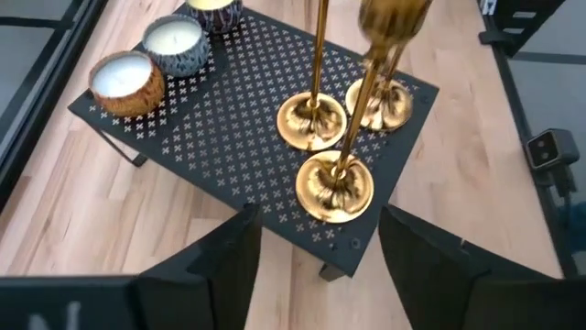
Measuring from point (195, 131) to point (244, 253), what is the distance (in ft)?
0.752

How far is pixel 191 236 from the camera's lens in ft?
1.247

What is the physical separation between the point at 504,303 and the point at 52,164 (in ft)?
1.754

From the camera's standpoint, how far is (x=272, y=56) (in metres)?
0.331

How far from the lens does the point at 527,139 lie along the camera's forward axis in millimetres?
447

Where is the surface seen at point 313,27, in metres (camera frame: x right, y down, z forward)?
(0.033, -0.260, 0.547)

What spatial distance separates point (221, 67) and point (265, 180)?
145 millimetres

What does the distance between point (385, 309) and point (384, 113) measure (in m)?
0.229

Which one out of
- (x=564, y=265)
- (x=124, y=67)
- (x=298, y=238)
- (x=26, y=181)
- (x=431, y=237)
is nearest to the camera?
(x=431, y=237)

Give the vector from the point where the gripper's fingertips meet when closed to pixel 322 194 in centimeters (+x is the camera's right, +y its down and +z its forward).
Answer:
(1.2, 0.3, 13.7)

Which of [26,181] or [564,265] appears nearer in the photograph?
[564,265]

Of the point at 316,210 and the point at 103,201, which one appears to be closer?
the point at 316,210

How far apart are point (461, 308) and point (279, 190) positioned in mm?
206

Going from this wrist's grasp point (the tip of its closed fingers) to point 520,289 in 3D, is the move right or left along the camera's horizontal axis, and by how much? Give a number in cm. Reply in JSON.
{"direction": "right", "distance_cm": 2.8}

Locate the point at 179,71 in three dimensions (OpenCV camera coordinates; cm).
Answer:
(-11.7, -9.6, 29.7)

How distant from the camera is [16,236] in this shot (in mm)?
377

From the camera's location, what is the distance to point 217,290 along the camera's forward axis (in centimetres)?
6.3

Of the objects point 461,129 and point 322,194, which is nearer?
point 322,194

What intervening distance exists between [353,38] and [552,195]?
0.391 metres

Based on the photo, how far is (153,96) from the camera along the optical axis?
278 millimetres

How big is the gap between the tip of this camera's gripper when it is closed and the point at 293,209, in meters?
0.146

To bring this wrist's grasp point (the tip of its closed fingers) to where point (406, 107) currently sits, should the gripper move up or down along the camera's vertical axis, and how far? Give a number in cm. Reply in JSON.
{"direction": "up", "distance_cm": 7.9}

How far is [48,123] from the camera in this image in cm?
45.1

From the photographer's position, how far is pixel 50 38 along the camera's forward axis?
1.598m

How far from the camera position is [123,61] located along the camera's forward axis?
0.920ft

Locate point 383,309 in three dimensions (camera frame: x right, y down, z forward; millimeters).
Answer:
(103, 167, 347)

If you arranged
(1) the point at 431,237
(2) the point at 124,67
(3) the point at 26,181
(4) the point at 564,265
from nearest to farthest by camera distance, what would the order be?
(1) the point at 431,237
(2) the point at 124,67
(4) the point at 564,265
(3) the point at 26,181
